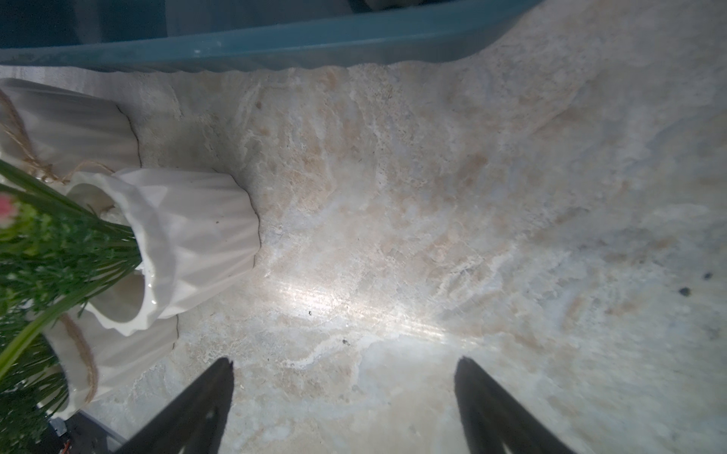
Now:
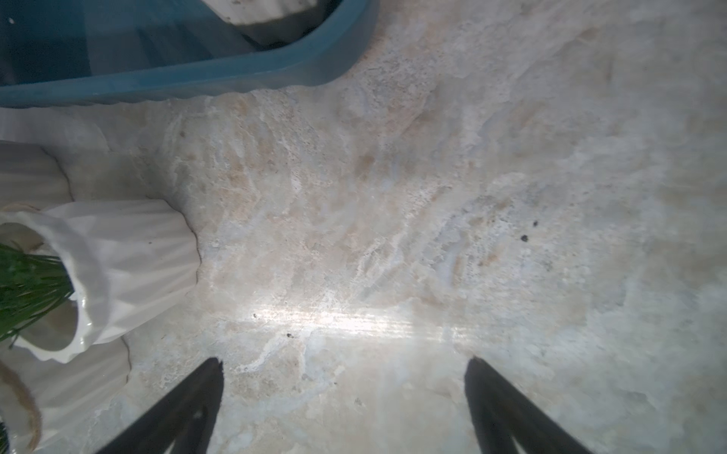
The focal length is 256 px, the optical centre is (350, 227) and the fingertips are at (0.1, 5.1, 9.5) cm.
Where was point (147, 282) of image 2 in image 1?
[211, 264]
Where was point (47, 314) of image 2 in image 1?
[115, 284]
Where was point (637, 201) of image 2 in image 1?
out of view
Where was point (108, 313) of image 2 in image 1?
[171, 293]
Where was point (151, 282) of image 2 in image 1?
[215, 265]
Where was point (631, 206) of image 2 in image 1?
out of view
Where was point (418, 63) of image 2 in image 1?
[576, 42]
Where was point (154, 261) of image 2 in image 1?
[219, 243]
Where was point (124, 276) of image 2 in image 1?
[191, 256]
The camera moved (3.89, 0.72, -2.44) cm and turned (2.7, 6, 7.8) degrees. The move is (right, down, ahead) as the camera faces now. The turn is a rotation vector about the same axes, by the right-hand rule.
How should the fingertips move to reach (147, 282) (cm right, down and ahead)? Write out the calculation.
Match in image 1: (211, 264)
Lens distortion: small
Corrected for the turn = (211, 264) rotated by (-2.7, -6, -7.8) degrees = (180, 301)
Disparity in x = 180 - 147 = 33 px
Pixels from centre = 180 - 350 = -170 px
Depth = (focal length * move right - pixels from centre * move ahead) / disparity = (256 * 3.89 - (-170) * (-2.44)) / 33 = (995.84 - 414.8) / 33 = 581.04 / 33 = 17.6 cm
Right of the camera: about -13.9 cm
Down from the camera: about 3.5 cm
From the fingertips = (right, down, depth) - fingertips = (-13.9, 3.5, 17.6) - (0.1, 5.1, 9.5) = (-14.0, -1.6, 8.1) cm
Would the fingertips close on that exact spot? no
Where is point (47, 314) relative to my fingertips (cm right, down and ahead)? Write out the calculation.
Match in image 1: (115, 284)
Lens distortion: small
Corrected for the turn = (115, 284) rotated by (-2.7, -6, -7.8) degrees = (68, 342)
Disparity in y = 342 - 314 = 28 px
Pixels from centre = 342 - 227 = 115 px
Depth = (focal length * move down - pixels from centre * move ahead) / disparity = (256 * 0.72 - 115 * (-2.44)) / 28 = (184.32 - (-280.6)) / 28 = 464.92 / 28 = 16.6 cm
Right of the camera: about -19.7 cm
Down from the camera: about 5.3 cm
From the fingertips = (right, down, depth) - fingertips = (-19.7, 5.3, 16.6) - (0.1, 5.1, 9.5) = (-19.8, 0.2, 7.1) cm
Would the fingertips close on that exact spot? no
